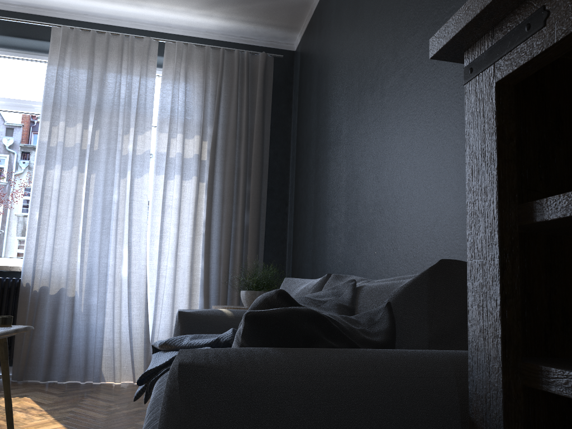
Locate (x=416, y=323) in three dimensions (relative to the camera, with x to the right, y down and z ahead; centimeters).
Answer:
(32, 24, 120)

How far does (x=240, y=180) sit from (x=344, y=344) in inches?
123

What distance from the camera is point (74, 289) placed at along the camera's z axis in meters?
3.72

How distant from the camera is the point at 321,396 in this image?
2.61 ft

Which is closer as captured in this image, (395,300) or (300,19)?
(395,300)

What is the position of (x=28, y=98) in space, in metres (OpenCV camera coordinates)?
(-2.22, -1.07, 4.27)

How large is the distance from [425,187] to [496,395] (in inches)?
49.3

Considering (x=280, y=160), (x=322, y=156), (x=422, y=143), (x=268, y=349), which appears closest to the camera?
(x=268, y=349)

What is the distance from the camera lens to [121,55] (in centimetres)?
404

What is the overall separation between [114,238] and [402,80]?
261 cm

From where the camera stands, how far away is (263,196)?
418 cm

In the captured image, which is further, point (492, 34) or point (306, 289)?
point (306, 289)

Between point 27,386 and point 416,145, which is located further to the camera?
point 27,386

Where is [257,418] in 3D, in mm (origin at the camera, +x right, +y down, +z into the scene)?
(-44, 299, 754)

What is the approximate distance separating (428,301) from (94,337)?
125 inches

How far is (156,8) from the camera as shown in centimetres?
410

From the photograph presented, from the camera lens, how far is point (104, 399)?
3.14 m

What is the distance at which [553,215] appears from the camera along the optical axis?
68 cm

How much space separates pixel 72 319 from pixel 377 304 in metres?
3.06

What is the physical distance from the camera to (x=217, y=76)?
4230 millimetres

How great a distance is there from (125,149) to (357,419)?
11.6ft

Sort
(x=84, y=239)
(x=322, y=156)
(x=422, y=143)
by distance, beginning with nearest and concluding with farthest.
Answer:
1. (x=422, y=143)
2. (x=322, y=156)
3. (x=84, y=239)

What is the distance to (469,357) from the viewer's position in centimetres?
79
